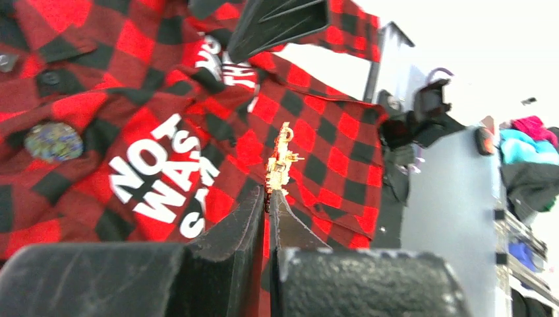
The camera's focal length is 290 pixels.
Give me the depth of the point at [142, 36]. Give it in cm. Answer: About 33.4 centimetres.
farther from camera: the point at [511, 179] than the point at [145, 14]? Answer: Yes.
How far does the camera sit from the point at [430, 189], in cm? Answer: About 61.3 centimetres.
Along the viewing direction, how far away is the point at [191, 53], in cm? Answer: About 33.8 centimetres.
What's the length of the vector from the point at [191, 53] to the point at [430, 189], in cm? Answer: About 54.6 centimetres.
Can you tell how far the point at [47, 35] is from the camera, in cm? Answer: About 26.6 centimetres.
